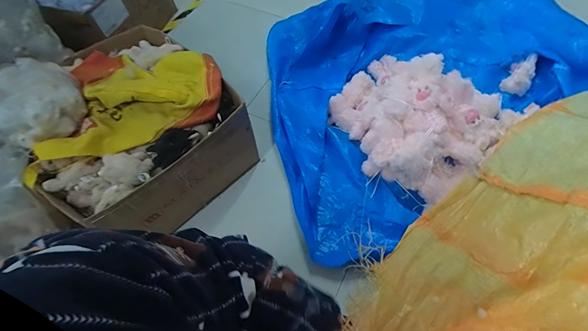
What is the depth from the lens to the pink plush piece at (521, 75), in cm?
118.6
